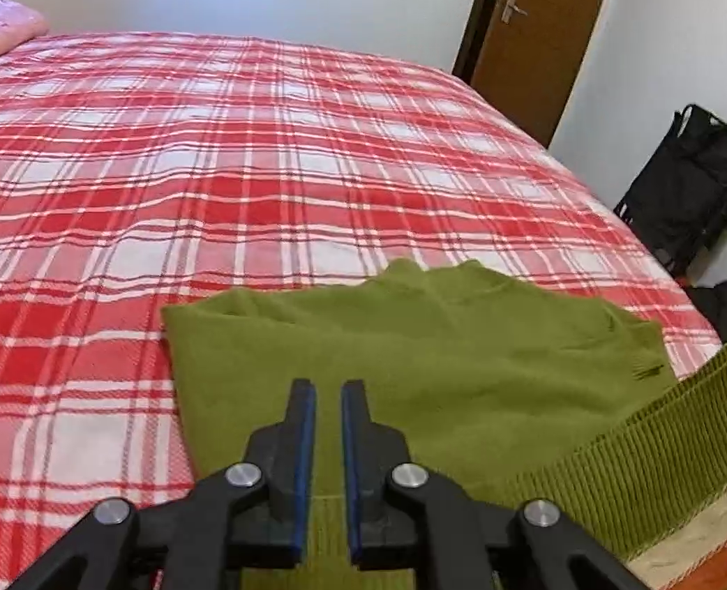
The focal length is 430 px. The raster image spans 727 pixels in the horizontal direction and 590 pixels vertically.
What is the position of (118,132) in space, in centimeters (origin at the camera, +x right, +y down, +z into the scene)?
(-31.7, -21.3, 46.6)

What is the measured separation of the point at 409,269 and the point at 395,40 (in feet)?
7.11

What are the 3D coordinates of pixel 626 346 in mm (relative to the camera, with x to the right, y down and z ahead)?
(254, 50, 355)

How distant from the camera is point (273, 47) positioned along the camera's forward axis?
1.06 meters

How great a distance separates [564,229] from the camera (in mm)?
544

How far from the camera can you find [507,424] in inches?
10.19

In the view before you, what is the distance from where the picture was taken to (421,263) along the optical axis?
399 millimetres

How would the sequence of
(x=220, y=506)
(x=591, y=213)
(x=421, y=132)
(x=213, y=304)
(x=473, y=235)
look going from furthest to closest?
1. (x=421, y=132)
2. (x=591, y=213)
3. (x=473, y=235)
4. (x=213, y=304)
5. (x=220, y=506)

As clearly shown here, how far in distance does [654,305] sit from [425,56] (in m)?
2.17

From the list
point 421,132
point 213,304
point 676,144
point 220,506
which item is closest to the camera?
point 220,506

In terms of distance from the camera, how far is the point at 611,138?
222.1cm

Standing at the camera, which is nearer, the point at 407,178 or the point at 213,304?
the point at 213,304

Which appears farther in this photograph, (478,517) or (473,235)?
(473,235)

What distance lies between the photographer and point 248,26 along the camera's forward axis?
70.74 inches

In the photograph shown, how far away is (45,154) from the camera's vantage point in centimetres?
39.5

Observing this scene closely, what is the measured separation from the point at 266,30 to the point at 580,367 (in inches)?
85.44

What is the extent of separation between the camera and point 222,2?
1.67 metres

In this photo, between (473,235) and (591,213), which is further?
(591,213)

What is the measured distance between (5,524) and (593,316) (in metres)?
0.48

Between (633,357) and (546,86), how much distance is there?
2585 millimetres

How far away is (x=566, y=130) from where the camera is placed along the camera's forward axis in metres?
2.58

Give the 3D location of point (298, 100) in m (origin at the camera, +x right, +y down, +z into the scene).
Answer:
(-0.107, -0.332, 0.673)

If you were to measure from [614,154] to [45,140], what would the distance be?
2.76 metres
